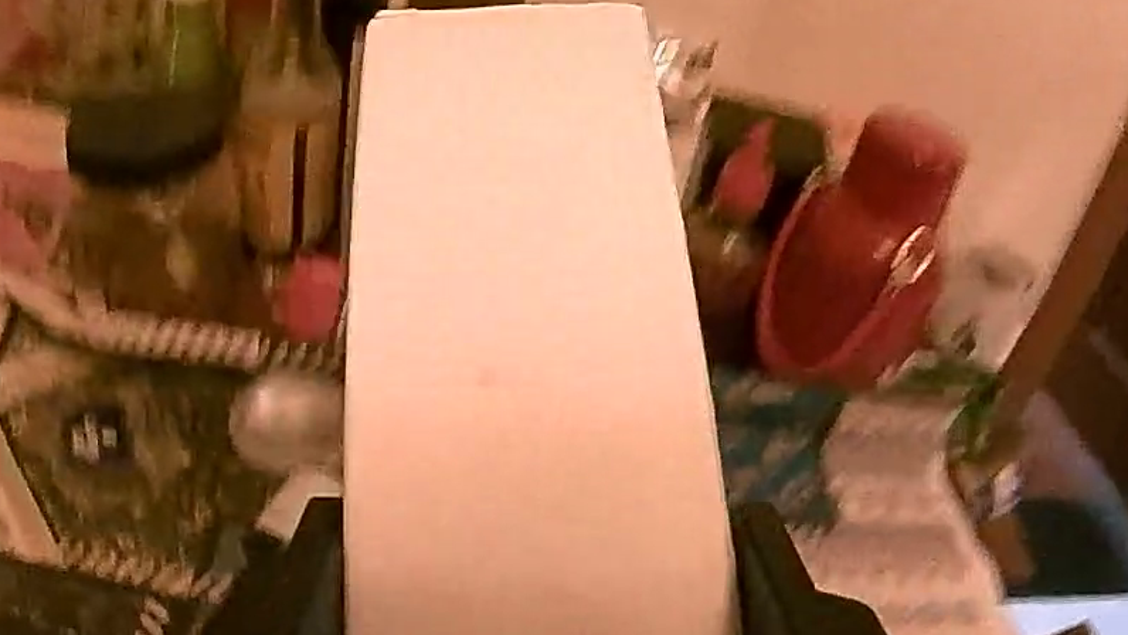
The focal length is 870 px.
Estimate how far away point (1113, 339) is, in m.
1.64
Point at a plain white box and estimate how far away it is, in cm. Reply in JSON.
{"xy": [530, 498], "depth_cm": 10.9}
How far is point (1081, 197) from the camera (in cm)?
82.3
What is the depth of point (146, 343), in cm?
44.9
